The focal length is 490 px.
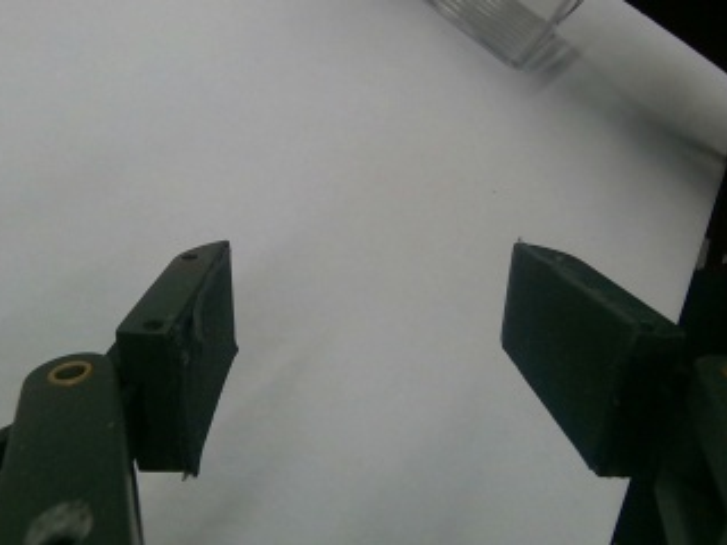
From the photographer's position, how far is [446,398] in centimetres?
19.0

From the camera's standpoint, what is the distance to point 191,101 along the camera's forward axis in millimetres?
216

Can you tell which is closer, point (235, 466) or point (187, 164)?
point (235, 466)

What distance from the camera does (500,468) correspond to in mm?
184

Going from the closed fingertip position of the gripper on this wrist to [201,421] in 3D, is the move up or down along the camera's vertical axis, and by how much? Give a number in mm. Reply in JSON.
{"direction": "down", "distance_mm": 23}

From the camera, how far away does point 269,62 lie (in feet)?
0.821

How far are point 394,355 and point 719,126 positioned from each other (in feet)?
1.263

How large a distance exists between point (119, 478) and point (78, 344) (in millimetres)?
114

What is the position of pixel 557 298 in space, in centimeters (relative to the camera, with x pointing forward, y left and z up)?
(9.1, -3.4, -0.5)

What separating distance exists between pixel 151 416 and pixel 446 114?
0.830 feet

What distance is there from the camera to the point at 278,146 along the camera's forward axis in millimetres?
222

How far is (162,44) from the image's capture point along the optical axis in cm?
22.8

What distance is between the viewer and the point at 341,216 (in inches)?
8.49

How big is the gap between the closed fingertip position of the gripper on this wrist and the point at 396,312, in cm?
9.1

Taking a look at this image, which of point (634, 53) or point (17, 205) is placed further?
point (634, 53)

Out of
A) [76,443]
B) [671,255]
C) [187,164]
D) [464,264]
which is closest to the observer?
[76,443]

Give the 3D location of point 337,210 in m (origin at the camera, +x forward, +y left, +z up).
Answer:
(0.216, 0.012, 0.027)

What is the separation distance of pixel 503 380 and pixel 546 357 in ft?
0.383

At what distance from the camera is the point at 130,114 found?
0.652 ft

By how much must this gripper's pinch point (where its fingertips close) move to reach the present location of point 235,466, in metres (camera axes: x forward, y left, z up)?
(0.035, 0.039, -0.057)

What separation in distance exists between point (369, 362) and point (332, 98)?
0.143m

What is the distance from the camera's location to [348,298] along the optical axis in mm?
195

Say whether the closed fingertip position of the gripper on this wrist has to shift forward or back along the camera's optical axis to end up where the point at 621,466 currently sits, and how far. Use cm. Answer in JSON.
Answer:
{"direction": "back", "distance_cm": 3.3}

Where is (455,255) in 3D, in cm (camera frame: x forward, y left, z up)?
(23.1, -4.2, 0.8)

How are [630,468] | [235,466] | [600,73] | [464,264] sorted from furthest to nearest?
[600,73] → [464,264] → [235,466] → [630,468]

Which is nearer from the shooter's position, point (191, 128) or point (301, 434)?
point (301, 434)

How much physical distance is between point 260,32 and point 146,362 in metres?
0.238
